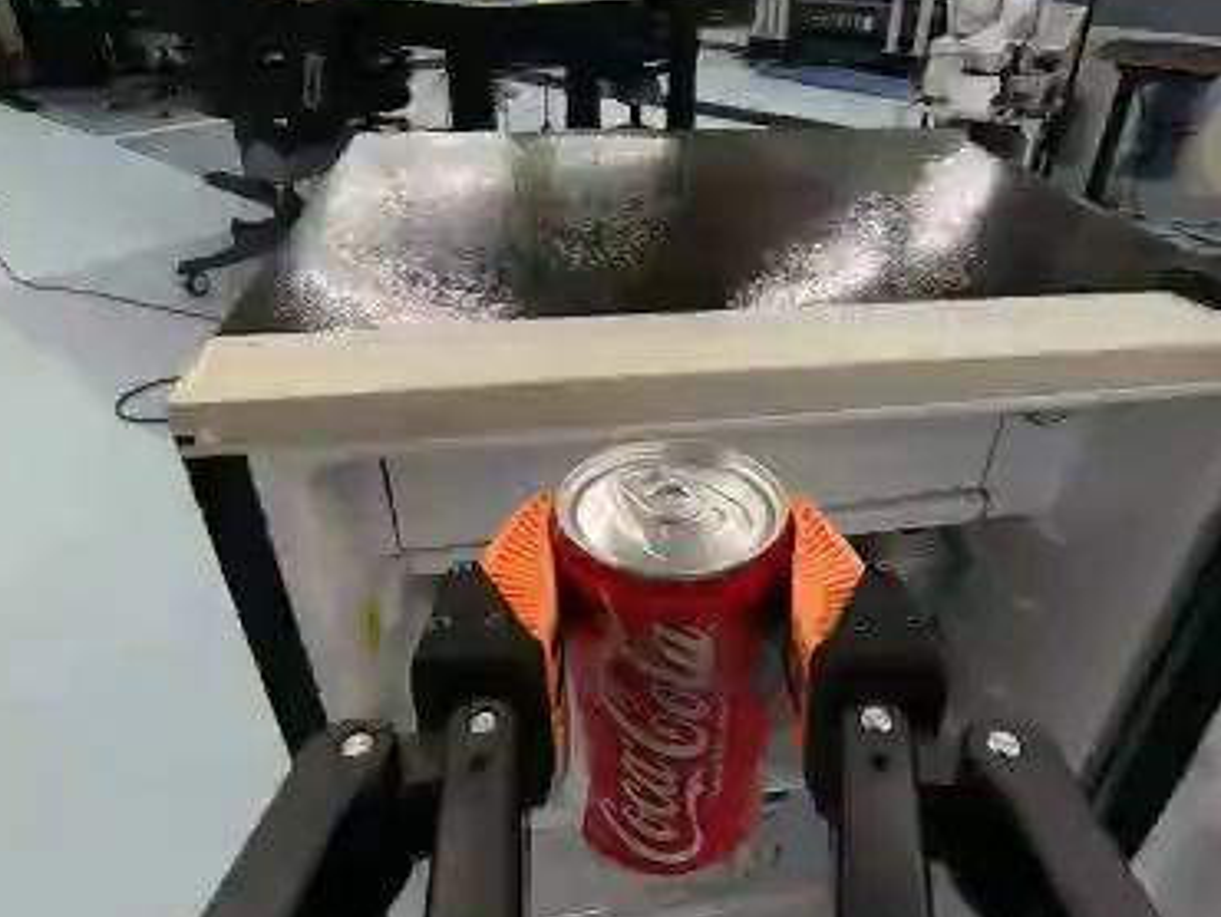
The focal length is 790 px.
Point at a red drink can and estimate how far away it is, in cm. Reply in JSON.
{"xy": [668, 526], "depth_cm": 18.0}
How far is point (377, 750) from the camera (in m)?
0.125
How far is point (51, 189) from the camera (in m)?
2.931
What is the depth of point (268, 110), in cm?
197.9
